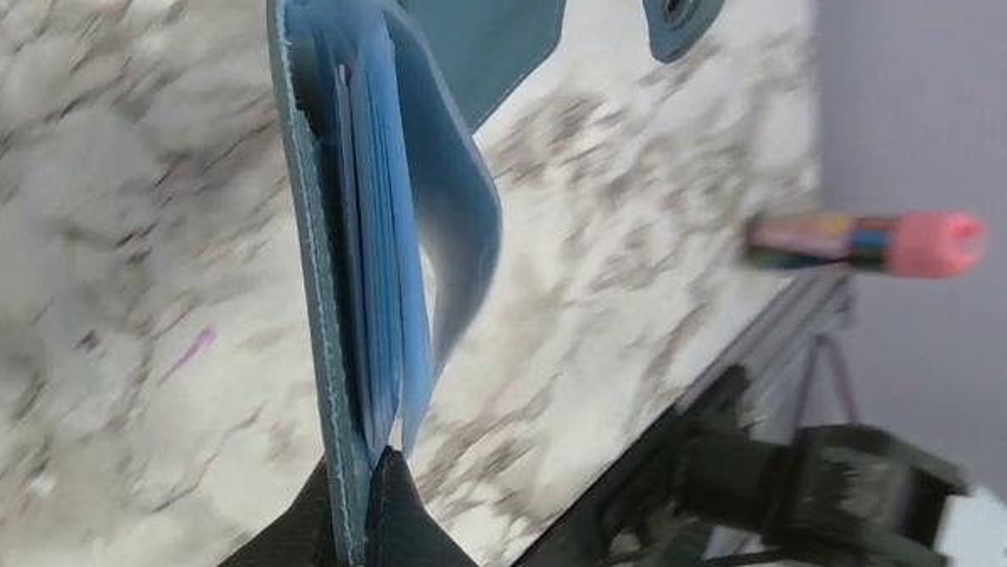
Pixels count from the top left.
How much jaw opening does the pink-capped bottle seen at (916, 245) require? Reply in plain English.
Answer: Measured across, the pink-capped bottle seen at (916, 245) comes to 35 mm.
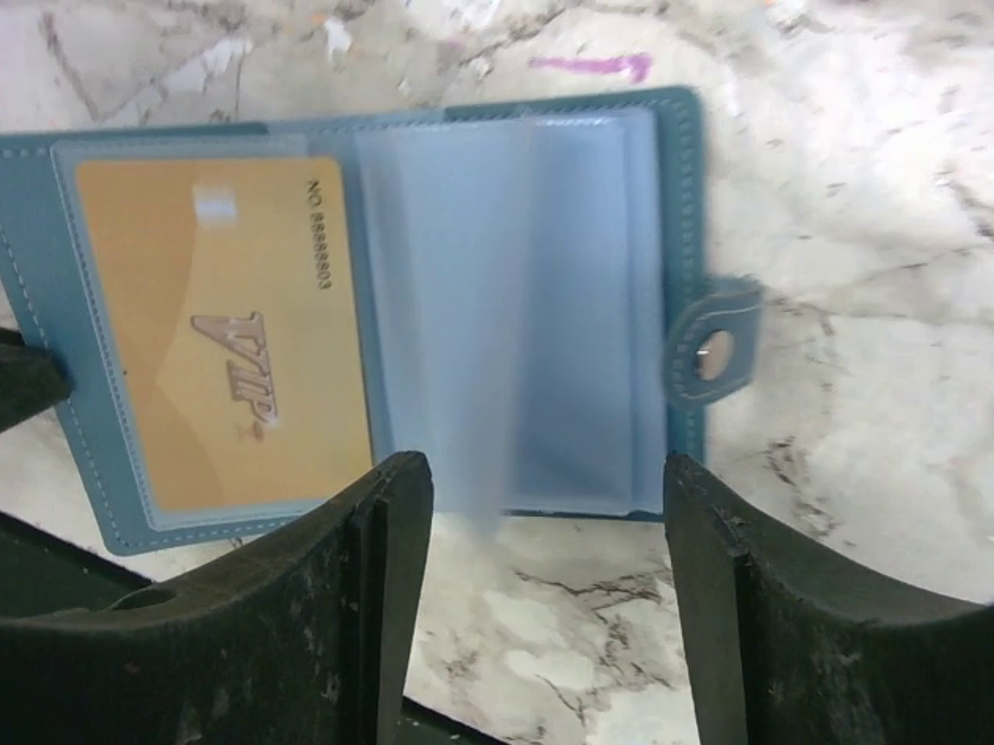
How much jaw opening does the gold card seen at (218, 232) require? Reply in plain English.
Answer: Measured across, the gold card seen at (218, 232) comes to 53 mm.
